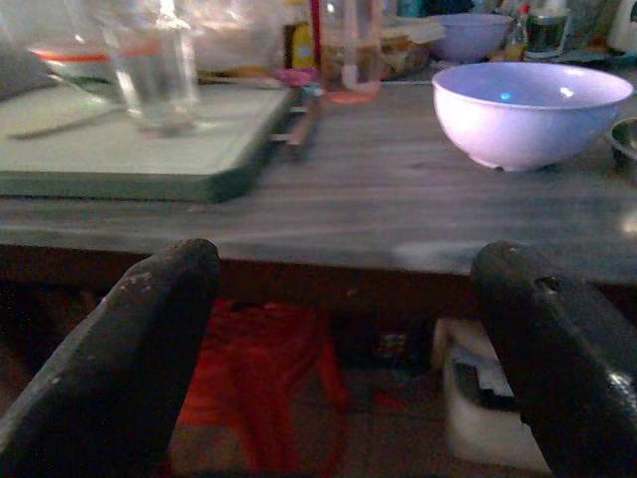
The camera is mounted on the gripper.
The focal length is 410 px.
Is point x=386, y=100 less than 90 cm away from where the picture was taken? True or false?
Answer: true
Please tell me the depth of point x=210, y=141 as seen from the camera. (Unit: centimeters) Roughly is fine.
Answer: That's 34 cm.
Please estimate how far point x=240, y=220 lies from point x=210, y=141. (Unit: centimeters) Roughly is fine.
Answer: It comes to 10 cm.
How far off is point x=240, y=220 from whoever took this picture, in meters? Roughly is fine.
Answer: About 0.27 m.
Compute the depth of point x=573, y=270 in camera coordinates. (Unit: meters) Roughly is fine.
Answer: Close to 0.21 m.
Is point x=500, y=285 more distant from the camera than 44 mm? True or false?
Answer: true
